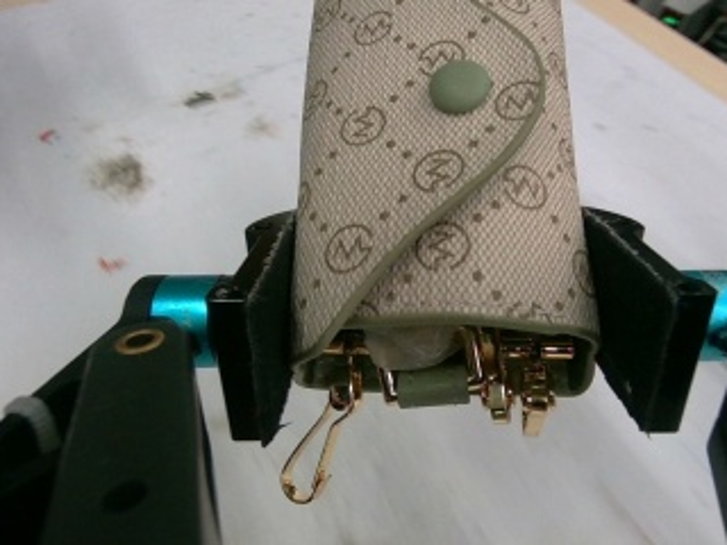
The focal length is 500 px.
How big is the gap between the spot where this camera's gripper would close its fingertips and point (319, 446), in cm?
9.7

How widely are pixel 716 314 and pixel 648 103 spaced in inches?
10.89

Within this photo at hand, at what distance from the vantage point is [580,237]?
89 mm

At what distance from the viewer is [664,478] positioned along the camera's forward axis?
17.5 centimetres

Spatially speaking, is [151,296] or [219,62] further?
[219,62]

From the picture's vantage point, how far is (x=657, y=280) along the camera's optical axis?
0.072 metres

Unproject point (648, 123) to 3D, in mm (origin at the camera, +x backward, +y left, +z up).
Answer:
(-285, -172, 90)

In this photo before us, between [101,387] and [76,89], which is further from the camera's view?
[76,89]

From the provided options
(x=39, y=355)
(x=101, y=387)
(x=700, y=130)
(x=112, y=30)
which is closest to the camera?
(x=101, y=387)

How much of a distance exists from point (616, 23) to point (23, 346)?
0.409 metres

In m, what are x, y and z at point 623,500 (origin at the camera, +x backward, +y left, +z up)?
(-0.171, -0.094, -0.082)

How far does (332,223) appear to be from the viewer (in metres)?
0.088

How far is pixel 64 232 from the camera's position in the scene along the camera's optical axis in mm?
236

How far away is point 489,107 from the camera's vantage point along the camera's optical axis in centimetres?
8.5

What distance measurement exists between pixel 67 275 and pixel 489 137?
20.6cm

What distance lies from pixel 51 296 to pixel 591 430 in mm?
228

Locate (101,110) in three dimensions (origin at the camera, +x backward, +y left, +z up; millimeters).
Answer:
(-284, 145, 90)

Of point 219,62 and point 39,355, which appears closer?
point 39,355

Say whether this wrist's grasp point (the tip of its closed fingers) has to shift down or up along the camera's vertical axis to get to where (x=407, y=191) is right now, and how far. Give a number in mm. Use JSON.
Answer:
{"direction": "up", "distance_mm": 20}

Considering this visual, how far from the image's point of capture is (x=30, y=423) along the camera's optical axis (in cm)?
6.6

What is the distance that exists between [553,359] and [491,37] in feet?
0.197

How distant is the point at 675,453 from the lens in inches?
7.08

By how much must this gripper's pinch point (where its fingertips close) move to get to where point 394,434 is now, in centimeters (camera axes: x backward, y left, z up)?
(-7.3, 0.5, -5.4)

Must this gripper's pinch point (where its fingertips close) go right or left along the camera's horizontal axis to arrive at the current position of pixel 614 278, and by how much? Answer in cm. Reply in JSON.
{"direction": "right", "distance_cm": 2.7}

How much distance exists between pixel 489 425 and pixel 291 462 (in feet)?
0.244

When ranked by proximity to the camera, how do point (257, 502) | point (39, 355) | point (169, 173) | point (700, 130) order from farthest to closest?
point (700, 130), point (169, 173), point (39, 355), point (257, 502)

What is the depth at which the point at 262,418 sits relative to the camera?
3.18 inches
